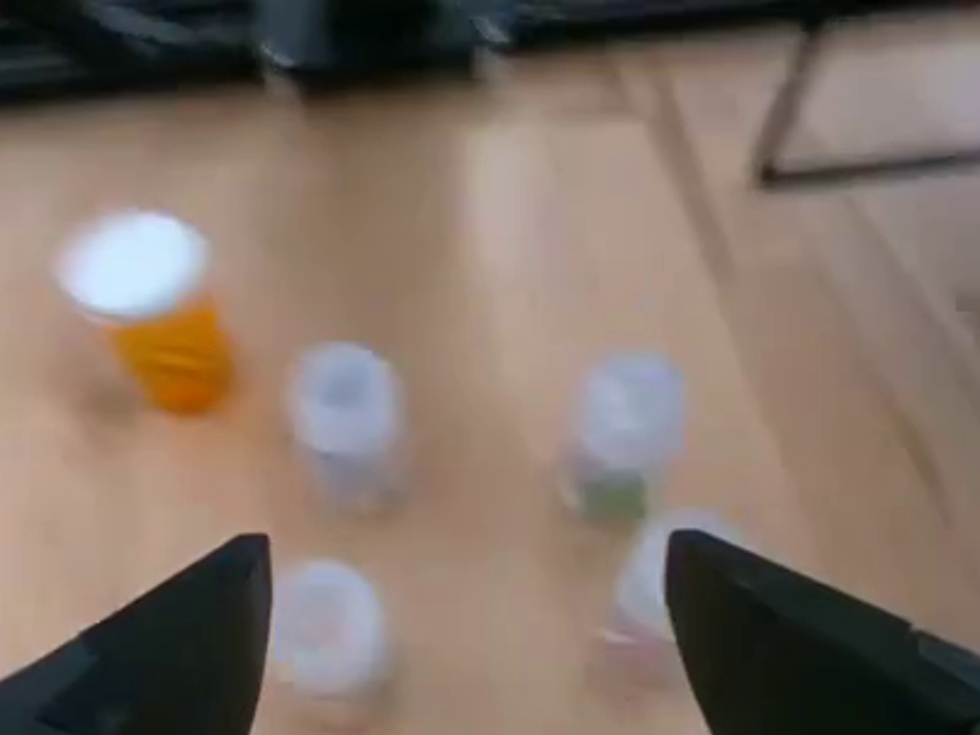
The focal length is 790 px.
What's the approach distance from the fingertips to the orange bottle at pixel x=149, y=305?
approx. 6.1 inches
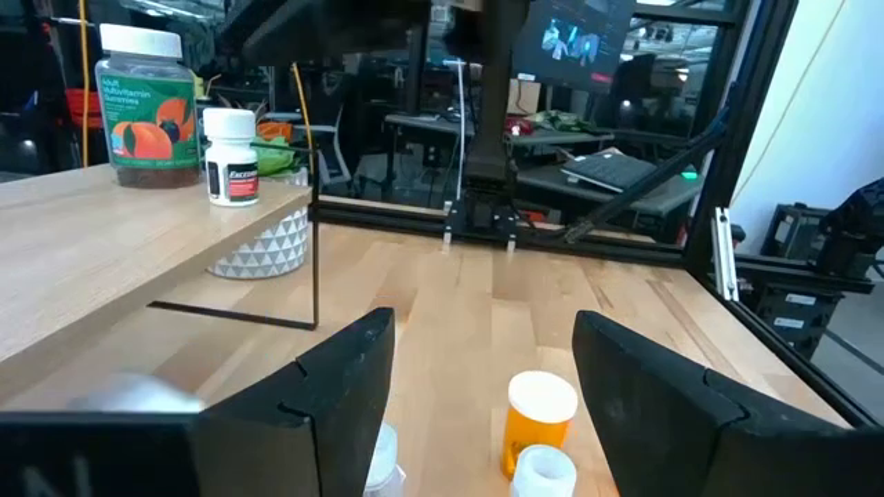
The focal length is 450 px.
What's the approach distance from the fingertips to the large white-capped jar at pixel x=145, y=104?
approx. 9.7 inches
